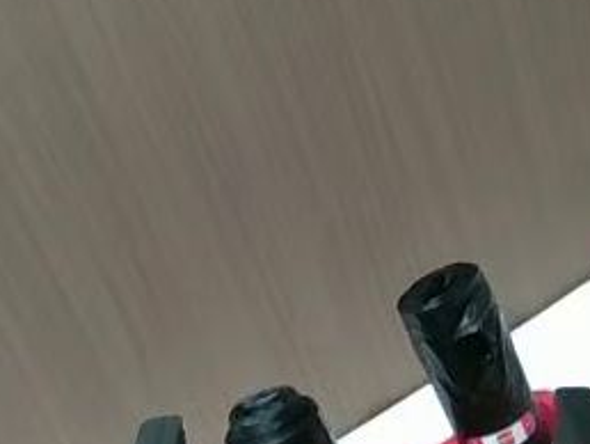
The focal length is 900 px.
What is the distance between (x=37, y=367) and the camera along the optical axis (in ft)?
1.76

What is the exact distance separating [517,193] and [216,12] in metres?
0.26

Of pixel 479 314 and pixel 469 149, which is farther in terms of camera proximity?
pixel 469 149

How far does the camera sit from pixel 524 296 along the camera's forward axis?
0.67 meters

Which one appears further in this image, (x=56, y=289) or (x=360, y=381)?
(x=360, y=381)

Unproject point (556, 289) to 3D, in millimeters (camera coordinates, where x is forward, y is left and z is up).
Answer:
(684, -199, -51)

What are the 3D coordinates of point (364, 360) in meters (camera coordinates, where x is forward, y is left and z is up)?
(0.626, -0.048, -0.093)

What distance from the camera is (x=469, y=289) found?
1.338 ft

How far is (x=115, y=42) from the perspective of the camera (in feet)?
1.69

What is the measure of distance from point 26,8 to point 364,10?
209 mm

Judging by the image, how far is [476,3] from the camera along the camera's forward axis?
0.60 meters

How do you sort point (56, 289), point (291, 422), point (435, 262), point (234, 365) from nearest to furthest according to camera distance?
1. point (291, 422)
2. point (56, 289)
3. point (234, 365)
4. point (435, 262)

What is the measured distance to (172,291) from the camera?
56.0 cm

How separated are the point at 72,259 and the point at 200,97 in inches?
4.74

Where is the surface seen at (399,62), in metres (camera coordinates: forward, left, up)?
(0.590, -0.069, 0.106)

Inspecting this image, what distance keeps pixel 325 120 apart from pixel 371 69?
46 mm

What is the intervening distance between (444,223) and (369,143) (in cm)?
8.5

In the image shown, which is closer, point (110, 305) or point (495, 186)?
point (110, 305)

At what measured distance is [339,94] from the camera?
0.58 m

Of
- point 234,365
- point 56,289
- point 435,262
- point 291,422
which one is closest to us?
point 291,422

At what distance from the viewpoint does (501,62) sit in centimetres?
62.2

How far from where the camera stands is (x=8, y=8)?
0.49 m

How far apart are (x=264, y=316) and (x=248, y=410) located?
8.02 inches
